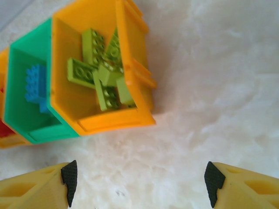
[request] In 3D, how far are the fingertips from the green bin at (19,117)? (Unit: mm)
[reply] 282 millimeters
